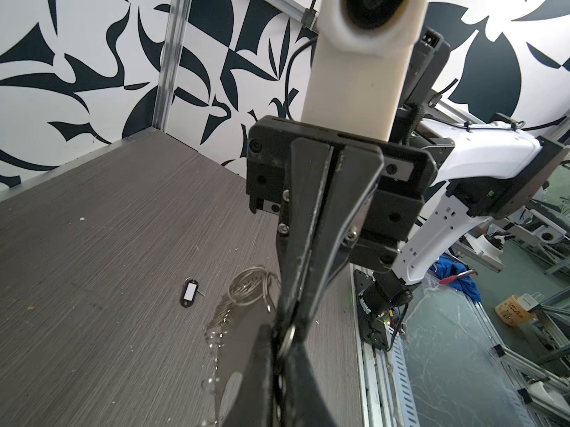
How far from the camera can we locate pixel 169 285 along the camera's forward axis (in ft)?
1.40

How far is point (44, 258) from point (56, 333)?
0.12 m

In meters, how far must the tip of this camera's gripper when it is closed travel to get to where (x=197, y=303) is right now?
0.38

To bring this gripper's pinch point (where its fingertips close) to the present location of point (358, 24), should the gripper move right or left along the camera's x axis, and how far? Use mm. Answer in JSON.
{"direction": "right", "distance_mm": 33}

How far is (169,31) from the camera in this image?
2.073 ft

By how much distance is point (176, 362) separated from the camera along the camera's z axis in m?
0.35

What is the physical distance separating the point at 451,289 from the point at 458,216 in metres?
0.64

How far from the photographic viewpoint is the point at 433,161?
12.8 centimetres

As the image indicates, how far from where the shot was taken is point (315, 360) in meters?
0.46

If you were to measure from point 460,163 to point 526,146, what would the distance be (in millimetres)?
104

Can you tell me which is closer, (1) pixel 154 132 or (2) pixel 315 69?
(2) pixel 315 69

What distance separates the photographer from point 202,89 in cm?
72.2

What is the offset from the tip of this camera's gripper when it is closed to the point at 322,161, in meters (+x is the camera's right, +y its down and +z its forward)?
(0.021, -0.070, 0.012)

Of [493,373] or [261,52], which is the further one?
[493,373]

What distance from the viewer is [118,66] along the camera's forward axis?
53.5cm

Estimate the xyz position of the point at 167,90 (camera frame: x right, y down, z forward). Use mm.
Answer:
(-367, -362, 719)

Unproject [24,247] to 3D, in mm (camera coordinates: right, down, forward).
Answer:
(-403, 48, 355)

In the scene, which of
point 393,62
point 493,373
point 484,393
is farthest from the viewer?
point 493,373

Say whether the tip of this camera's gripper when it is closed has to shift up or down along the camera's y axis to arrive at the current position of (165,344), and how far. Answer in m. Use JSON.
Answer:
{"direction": "down", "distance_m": 0.137}

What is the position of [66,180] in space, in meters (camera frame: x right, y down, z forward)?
(-0.444, -0.062, 0.465)

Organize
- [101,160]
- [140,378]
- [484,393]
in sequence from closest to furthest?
[140,378] < [101,160] < [484,393]

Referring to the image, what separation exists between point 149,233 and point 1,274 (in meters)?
0.20

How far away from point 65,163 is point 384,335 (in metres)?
0.82

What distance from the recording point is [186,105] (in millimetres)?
755

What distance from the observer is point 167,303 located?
0.40 m

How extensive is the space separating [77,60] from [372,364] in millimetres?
826

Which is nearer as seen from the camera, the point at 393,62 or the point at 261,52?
the point at 393,62
